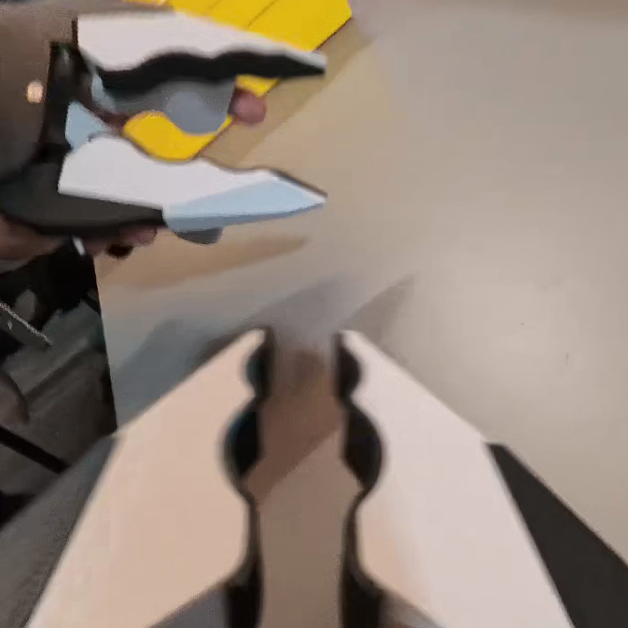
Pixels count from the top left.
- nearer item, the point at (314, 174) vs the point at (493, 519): The point at (493, 519)
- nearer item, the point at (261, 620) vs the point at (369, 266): The point at (261, 620)
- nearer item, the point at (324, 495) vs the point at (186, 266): The point at (324, 495)
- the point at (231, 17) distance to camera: 46.1 cm
